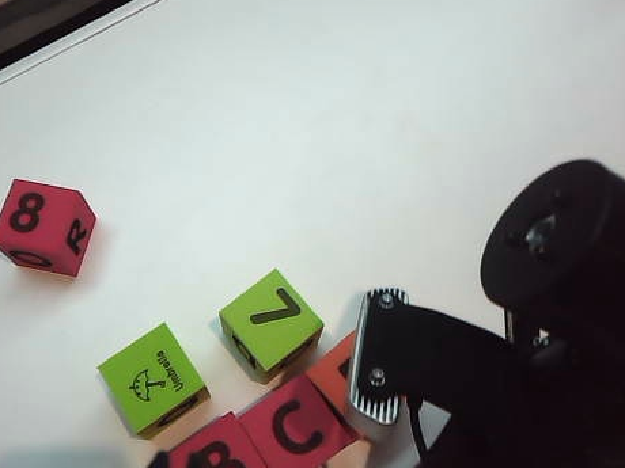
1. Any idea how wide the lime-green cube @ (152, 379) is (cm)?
About 5.1 centimetres.
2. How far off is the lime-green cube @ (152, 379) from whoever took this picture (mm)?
About 392 millimetres.
